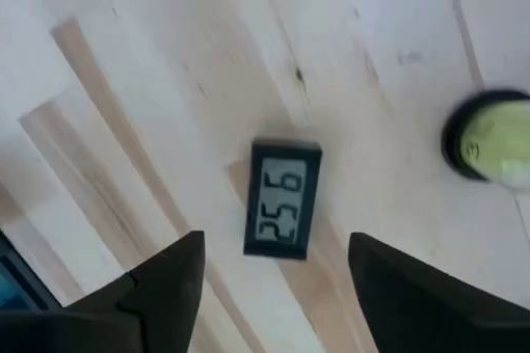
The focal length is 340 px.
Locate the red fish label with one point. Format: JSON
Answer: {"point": null}
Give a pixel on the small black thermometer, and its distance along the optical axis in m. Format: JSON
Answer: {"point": [284, 212], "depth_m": 0.177}
